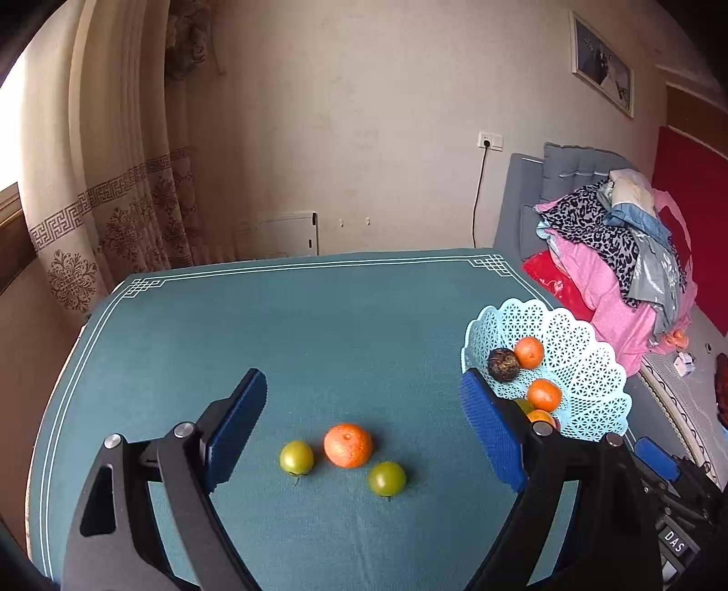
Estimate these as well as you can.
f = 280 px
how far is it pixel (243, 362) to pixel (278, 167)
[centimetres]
114.4 centimetres.
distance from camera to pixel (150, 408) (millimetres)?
223 millimetres.
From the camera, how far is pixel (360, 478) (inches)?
8.0 inches.
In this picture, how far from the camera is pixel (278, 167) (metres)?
1.170 metres.
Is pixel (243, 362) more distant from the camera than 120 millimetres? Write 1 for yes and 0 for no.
1
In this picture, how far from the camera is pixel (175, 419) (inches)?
8.7 inches.
